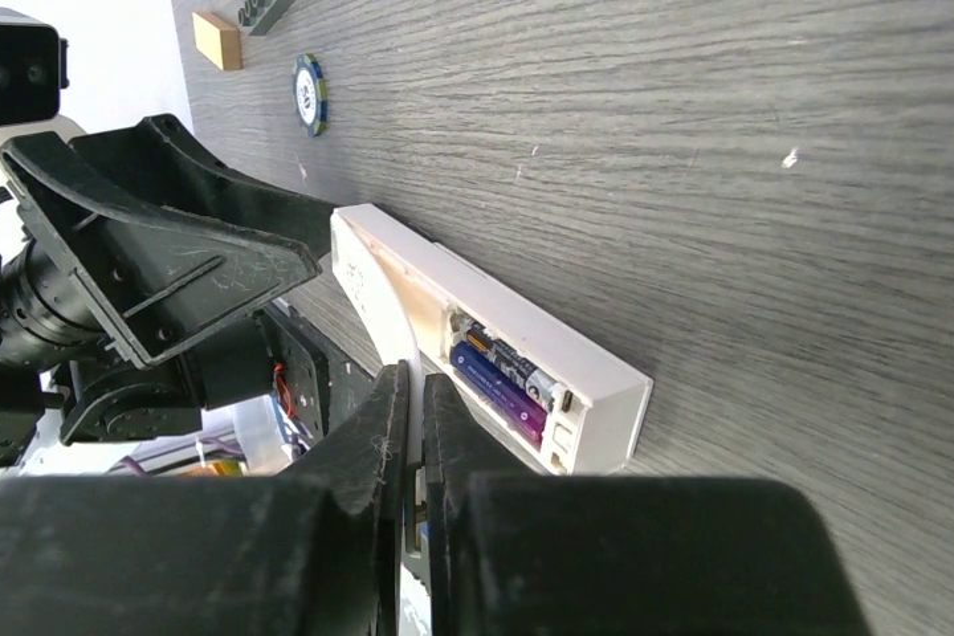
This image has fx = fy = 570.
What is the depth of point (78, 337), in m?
0.287
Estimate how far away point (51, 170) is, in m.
0.214
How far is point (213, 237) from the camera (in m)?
0.220
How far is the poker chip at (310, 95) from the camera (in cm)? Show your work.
True size ≈ 3.9 cm
Endpoints: (305, 54), (316, 135)
Size in the image = sqrt((316 - 305)^2 + (135 - 54)^2) = 82 px
Depth = focal length * true size / size in the image = 570 * 3.9 / 82 = 27.1 cm
